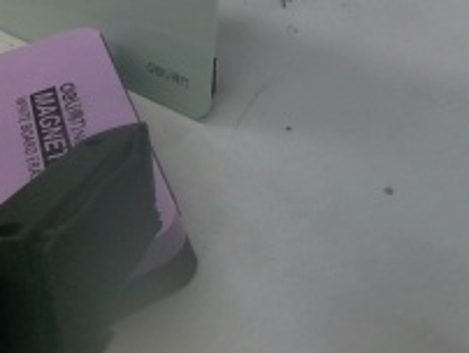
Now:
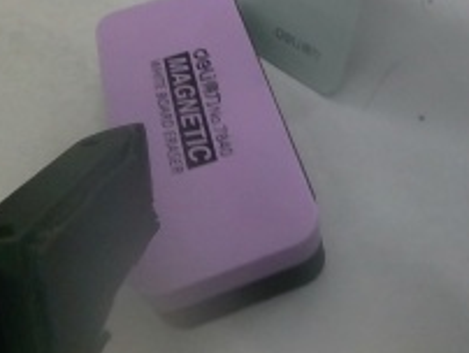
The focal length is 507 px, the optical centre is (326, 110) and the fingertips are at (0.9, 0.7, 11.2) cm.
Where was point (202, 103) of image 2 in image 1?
[66, 129]
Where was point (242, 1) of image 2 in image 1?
[111, 41]
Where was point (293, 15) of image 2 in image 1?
[159, 47]
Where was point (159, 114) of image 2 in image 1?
[22, 144]
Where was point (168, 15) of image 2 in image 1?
[35, 57]
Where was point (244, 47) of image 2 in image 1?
[111, 78]
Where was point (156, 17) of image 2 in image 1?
[23, 60]
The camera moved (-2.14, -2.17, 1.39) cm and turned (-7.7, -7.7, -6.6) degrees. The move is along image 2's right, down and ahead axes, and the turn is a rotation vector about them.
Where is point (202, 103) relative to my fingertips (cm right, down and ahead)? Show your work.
In image 1: (66, 129)
Lens distortion: small
Corrected for the turn = (66, 129) rotated by (7.7, 7.7, 6.6) degrees = (149, 37)
Shift in y = 37 - 103 = -66 px
Pixels from centre = 37 - 110 = -73 px
Depth = (focal length * move down - pixels from centre * move ahead) / shift = (507 * (-2.17) - (-73) * 1.39) / (-66) = (-1100.19 - (-101.47)) / (-66) = -998.72 / (-66) = 15.1 cm
Right of the camera = (x - centre x) * depth / focal length = (202 - 326) * 15.1 / 507 = -3.7 cm
Down from the camera = (y - centre y) * depth / focal length = (103 - 110) * 15.1 / 507 = -0.2 cm
Offset = (right, down, depth) - fingertips = (-3.7, -0.2, 15.1) - (0.9, 0.7, 11.2) = (-4.6, -0.9, 3.9) cm
Between the fingers? no
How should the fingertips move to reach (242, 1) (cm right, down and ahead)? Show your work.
In image 1: (111, 41)
Lens distortion: small
Corrected for the turn = (111, 41) rotated by (7.7, 7.7, 6.6) degrees = (195, -46)
Shift in x = 195 - 242 = -47 px
Pixels from centre = 195 - 326 = -131 px
Depth = (focal length * move right - pixels from centre * move ahead) / shift = (507 * (-2.14) - (-131) * 1.39) / (-47) = (-1084.98 - (-182.09)) / (-47) = -902.89 / (-47) = 19.2 cm
Right of the camera = (x - centre x) * depth / focal length = (242 - 326) * 19.2 / 507 = -3.2 cm
Down from the camera = (y - centre y) * depth / focal length = (1 - 110) * 19.2 / 507 = -4.1 cm
Offset = (right, down, depth) - fingertips = (-3.2, -4.1, 19.2) - (0.9, 0.7, 11.2) = (-4.1, -4.8, 8.0) cm
Between the fingers? no
